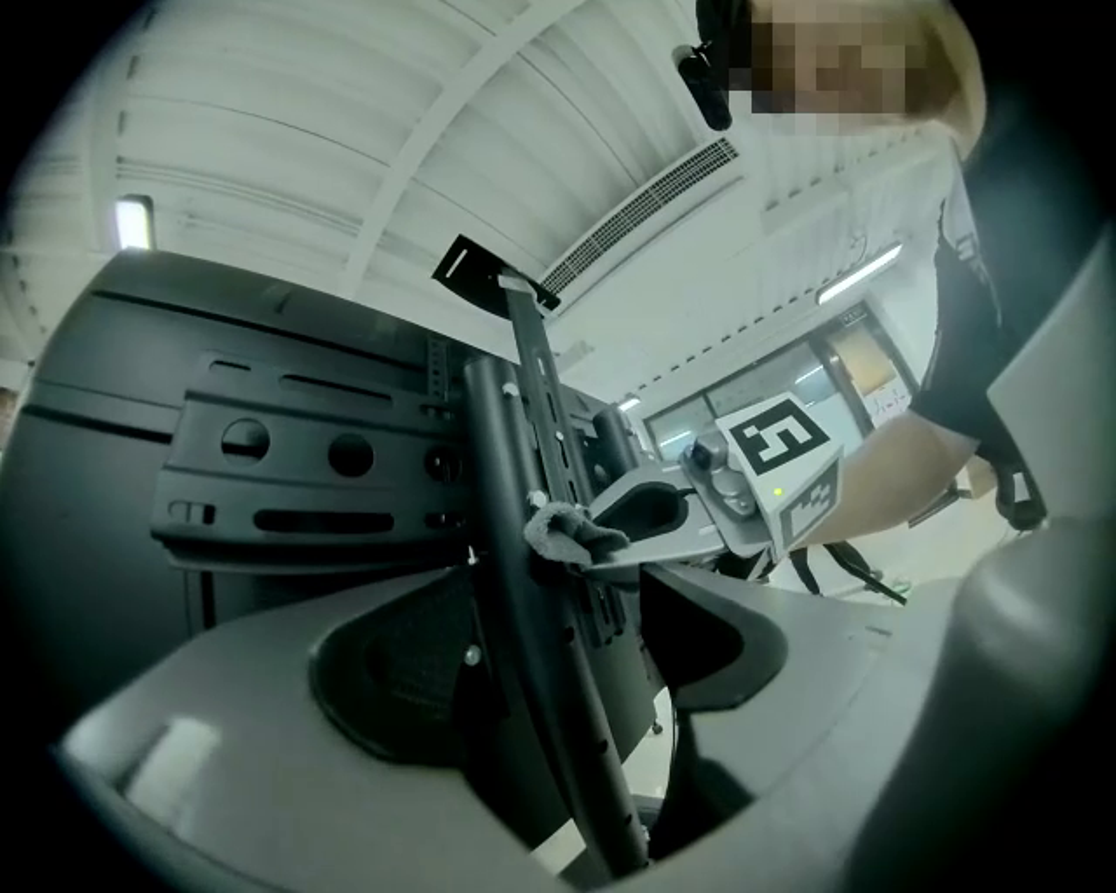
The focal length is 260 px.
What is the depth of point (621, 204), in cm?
104.8
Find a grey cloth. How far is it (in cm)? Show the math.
Pixel: (560, 531)
Edge pixels: (561, 562), (587, 518)
Span in pixels = √((587 − 561)² + (562 − 518)²) = 51 px
Actual span ≈ 3.1 cm
Distance from the camera = focal length × actual span / span in pixels = 260 × 3.1 / 51 = 15.8 cm
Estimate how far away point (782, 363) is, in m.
2.84
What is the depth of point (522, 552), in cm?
16.4
